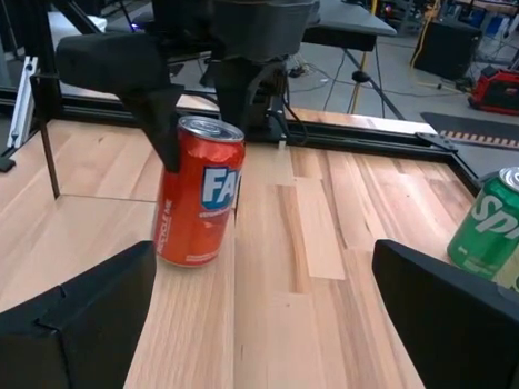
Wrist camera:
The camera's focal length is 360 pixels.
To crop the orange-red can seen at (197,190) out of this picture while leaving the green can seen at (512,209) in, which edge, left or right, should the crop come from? Left.
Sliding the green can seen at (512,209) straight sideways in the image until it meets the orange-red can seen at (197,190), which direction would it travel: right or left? Left.
